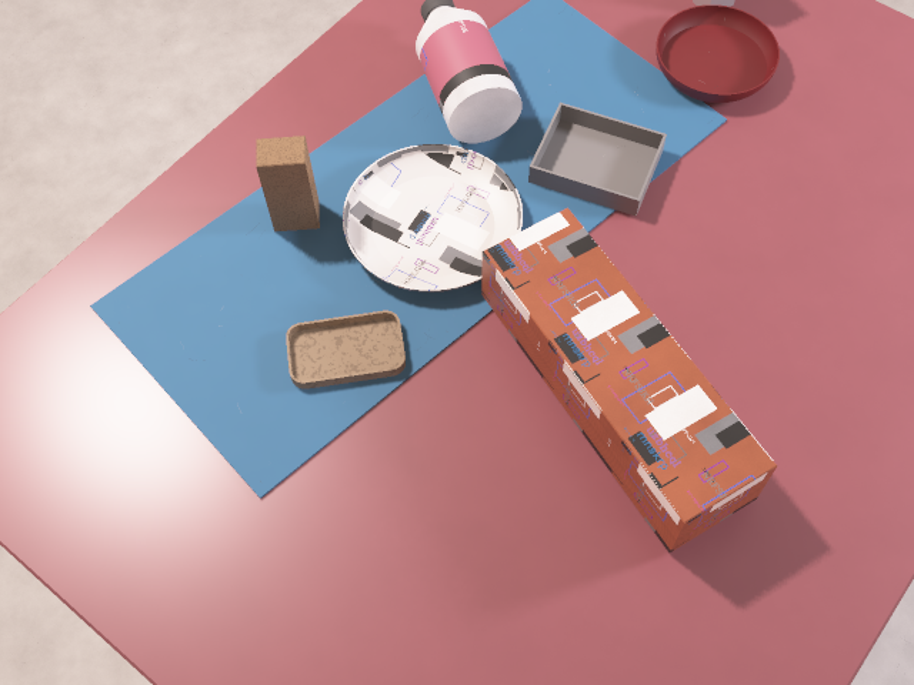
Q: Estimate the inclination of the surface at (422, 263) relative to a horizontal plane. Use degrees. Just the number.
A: 0
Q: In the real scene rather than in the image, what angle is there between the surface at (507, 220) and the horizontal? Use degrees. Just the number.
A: 26
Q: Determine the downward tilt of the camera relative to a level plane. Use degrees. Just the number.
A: 61
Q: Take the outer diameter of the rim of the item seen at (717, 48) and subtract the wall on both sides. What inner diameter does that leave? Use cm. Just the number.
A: 10.3
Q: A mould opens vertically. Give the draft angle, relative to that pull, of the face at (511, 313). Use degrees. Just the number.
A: 0
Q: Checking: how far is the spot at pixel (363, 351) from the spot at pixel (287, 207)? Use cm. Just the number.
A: 13.2
